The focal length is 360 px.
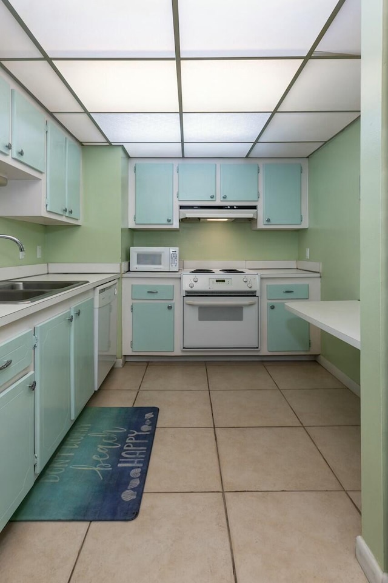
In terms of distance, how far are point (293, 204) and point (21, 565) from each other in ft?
12.2

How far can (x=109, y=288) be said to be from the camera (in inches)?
125

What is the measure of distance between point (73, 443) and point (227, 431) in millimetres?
940

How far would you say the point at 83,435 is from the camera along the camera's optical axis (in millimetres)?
2238

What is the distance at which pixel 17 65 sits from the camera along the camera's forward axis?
2.10 meters

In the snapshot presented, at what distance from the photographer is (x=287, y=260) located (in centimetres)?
436

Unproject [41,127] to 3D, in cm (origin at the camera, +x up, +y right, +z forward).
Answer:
(116, -108, 259)

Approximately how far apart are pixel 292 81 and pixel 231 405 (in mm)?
2232

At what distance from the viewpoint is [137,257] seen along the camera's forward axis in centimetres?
386

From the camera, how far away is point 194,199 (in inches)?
155

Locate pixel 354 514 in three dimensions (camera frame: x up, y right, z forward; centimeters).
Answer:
(-95, 69, 155)

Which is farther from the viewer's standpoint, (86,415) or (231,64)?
(86,415)

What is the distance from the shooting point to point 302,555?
1339 mm

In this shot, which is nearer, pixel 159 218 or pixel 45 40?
pixel 45 40

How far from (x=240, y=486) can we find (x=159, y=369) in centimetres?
191

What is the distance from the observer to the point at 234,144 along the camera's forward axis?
3.47 metres

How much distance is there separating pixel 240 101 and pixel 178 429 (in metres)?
2.27

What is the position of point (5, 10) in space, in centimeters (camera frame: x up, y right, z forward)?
(127, -85, 165)

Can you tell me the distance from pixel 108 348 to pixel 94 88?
2001 mm

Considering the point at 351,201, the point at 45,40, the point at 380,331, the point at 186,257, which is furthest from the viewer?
the point at 186,257

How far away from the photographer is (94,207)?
11.7 feet

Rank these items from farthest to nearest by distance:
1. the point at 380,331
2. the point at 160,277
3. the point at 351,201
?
the point at 160,277
the point at 351,201
the point at 380,331

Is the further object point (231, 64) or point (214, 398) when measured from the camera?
point (214, 398)
